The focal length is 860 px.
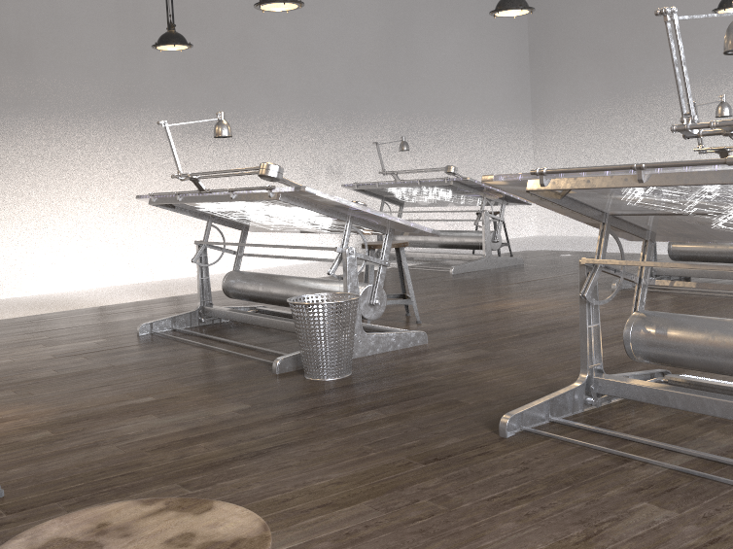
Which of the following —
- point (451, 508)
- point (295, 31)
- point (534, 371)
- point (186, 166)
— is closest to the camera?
point (451, 508)

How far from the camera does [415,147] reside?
1125 centimetres

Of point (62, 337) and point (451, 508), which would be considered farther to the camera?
point (62, 337)

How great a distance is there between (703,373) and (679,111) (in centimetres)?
769

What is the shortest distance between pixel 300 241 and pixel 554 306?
487cm

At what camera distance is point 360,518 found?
2377 millimetres

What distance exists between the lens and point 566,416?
3230 millimetres

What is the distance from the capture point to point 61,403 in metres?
3.86

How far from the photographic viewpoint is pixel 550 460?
276 cm

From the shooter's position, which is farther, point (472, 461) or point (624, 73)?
point (624, 73)

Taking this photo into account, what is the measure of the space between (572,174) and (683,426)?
99 cm

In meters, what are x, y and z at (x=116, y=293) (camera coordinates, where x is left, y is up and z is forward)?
(2.37, -0.18, 8.14)

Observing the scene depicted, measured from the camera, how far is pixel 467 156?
1181 cm

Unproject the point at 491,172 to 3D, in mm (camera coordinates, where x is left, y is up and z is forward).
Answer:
(-1762, 1442, 12108)

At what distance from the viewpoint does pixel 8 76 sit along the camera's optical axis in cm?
814

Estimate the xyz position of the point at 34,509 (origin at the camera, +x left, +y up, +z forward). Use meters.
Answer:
(0.98, -0.69, 2.57)

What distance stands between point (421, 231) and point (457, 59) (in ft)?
24.9

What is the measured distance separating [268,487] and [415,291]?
176 inches

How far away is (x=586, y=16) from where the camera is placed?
1157 cm

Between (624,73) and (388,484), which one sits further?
(624,73)

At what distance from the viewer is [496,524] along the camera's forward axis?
2285mm

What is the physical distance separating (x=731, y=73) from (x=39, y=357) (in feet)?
27.8

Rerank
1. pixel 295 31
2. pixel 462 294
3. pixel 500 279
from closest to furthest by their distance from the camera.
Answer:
pixel 462 294 < pixel 500 279 < pixel 295 31
